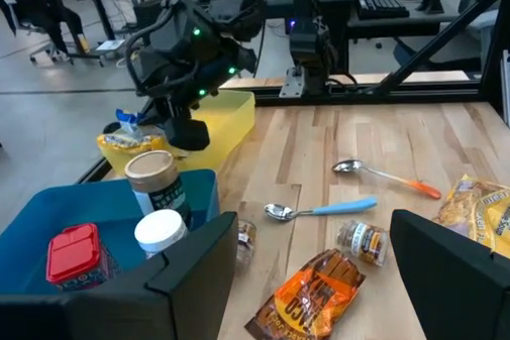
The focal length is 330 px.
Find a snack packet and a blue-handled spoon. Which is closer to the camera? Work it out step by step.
Snack packet: pixel (295, 319), depth ≈ 32.5 cm
Blue-handled spoon: pixel (279, 212), depth ≈ 45.1 cm
Depths: 32.5 < 45.1
Closer: snack packet
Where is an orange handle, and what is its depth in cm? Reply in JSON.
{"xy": [429, 190], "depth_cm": 46.9}
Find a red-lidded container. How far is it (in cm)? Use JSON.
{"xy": [82, 264], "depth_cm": 31.6}
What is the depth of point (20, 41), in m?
5.08
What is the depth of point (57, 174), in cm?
225.5
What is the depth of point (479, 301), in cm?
6.5
